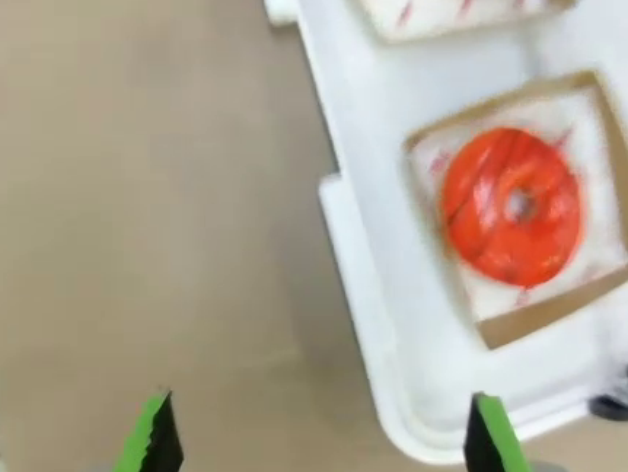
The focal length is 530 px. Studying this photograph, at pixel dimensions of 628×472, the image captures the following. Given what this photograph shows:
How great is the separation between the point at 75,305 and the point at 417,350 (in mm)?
209

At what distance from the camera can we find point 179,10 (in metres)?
0.306

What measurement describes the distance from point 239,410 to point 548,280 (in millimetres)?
199

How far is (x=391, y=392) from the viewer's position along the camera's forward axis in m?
0.285

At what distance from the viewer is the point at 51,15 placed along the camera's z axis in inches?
11.85

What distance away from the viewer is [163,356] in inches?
11.90

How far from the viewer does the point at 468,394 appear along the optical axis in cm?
29.9

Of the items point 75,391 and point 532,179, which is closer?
point 532,179

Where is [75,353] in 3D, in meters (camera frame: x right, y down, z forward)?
(-0.149, 0.072, 0.300)

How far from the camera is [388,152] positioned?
0.988 feet

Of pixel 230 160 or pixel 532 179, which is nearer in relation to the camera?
pixel 532 179

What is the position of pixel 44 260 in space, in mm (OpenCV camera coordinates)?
(-168, 14, 299)

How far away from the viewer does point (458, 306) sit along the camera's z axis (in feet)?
0.989

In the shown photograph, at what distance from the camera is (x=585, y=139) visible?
0.303 metres

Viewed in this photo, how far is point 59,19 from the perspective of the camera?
0.989 ft

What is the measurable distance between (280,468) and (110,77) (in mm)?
266

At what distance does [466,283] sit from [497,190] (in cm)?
6.1

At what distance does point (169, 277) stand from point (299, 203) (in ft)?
0.289

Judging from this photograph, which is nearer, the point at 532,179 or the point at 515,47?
the point at 532,179

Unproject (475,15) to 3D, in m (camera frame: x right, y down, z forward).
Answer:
(0.101, -0.140, 0.302)

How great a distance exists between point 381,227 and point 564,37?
0.610 ft
